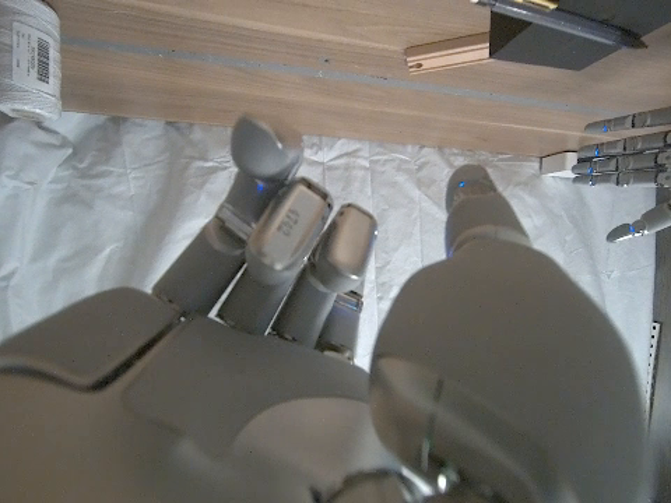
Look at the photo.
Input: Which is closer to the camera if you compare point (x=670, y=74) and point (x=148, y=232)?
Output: point (x=670, y=74)
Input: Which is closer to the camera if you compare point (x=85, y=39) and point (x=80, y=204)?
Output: point (x=85, y=39)
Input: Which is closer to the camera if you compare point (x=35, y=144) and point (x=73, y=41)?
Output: point (x=73, y=41)
